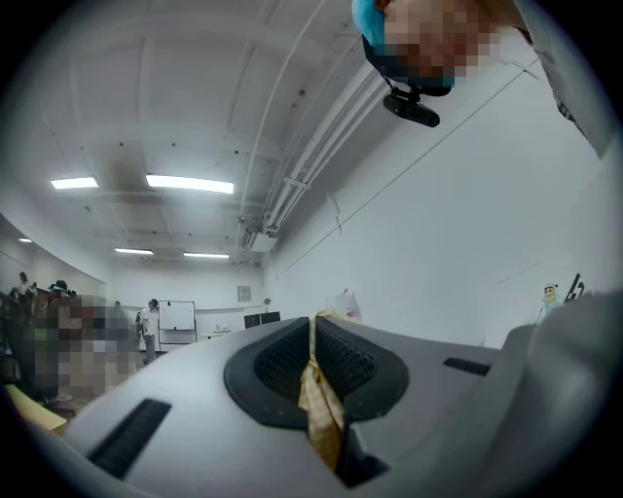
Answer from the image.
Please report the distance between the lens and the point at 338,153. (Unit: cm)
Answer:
The depth is 195 centimeters.
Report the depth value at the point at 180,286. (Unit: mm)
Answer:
About 3785 millimeters from the camera.
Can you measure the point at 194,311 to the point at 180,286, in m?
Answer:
Around 0.93 meters, point to point.
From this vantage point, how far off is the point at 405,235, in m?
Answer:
1.12 meters from the camera.
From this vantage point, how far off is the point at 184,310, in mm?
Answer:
About 3631 millimeters.
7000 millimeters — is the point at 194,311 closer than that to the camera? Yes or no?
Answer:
Yes.
